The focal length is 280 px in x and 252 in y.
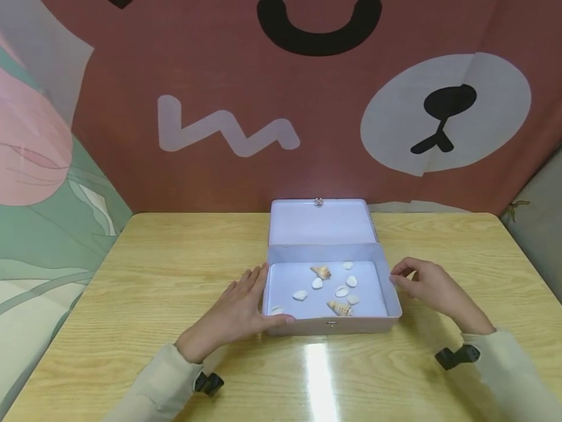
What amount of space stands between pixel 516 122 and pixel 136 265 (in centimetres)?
88.1

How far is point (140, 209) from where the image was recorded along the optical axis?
2.576 ft

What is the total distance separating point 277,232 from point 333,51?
402 mm

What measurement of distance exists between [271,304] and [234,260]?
15.4 centimetres

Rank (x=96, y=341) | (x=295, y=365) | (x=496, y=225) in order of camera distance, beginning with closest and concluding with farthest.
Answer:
1. (x=295, y=365)
2. (x=96, y=341)
3. (x=496, y=225)

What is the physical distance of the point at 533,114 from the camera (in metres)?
0.493

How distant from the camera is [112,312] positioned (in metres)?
0.590

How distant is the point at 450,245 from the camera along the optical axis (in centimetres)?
65.6

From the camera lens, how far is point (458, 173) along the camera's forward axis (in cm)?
62.3

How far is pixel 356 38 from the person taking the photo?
0.431 meters

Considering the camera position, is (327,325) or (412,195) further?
(412,195)

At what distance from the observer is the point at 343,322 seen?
0.480 meters

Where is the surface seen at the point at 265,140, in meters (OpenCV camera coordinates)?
(-0.031, -0.164, 0.587)

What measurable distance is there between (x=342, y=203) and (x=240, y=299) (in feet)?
1.269

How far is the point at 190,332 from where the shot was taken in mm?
415

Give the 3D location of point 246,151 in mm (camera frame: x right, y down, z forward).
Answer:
(-72, -142, 605)

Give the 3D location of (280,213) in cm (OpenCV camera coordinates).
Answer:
(0.0, 0.7, 68.8)

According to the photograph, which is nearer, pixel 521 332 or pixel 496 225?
pixel 521 332

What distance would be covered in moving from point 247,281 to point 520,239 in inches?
27.05

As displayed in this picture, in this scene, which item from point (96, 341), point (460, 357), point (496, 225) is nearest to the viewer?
point (460, 357)

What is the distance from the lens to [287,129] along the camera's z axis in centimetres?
57.0

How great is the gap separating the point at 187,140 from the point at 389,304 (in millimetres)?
558

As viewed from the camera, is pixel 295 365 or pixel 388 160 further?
pixel 388 160
